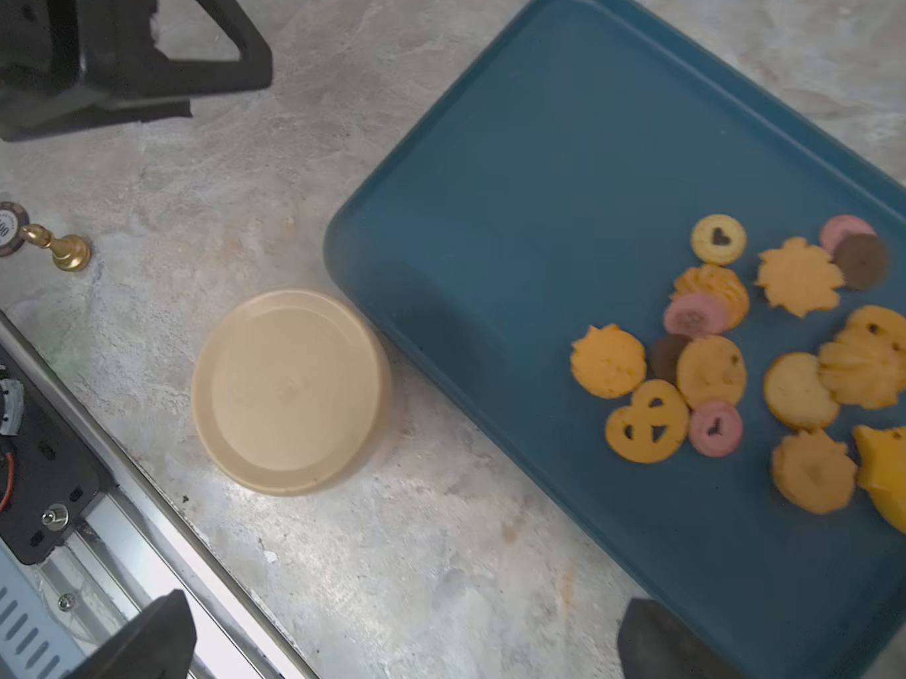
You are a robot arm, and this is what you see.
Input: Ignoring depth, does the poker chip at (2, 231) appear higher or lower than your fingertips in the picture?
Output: higher
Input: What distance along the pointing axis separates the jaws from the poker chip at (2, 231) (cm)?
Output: around 27.6 cm
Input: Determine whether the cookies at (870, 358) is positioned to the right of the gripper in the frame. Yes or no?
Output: yes
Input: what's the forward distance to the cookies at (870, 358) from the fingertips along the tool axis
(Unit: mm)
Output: around 159 mm
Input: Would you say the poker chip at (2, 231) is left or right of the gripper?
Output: left
